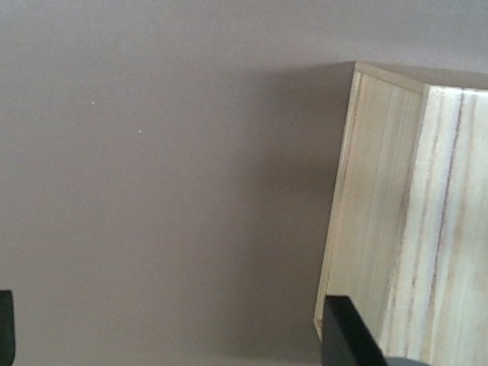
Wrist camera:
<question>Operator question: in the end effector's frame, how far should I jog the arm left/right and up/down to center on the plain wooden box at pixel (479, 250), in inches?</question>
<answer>9.8 inches to the right, then 2.7 inches down</answer>
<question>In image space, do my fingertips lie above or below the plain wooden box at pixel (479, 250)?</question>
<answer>below</answer>
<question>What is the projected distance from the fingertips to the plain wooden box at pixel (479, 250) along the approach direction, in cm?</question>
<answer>28.0 centimetres</answer>
